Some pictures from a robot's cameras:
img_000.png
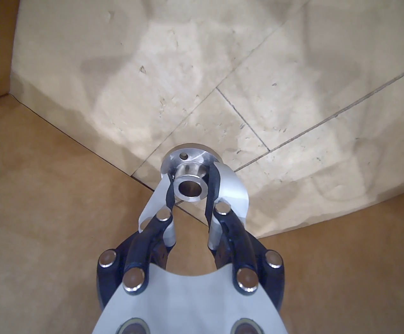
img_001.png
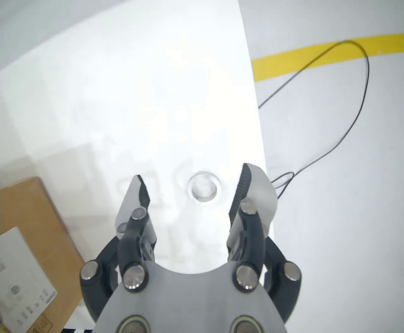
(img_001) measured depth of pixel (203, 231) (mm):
252
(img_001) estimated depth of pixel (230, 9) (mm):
164
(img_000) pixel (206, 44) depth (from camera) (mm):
79
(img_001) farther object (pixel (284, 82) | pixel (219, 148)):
pixel (284, 82)
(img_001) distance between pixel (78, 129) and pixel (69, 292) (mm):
265
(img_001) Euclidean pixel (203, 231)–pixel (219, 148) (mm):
140
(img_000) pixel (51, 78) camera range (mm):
97
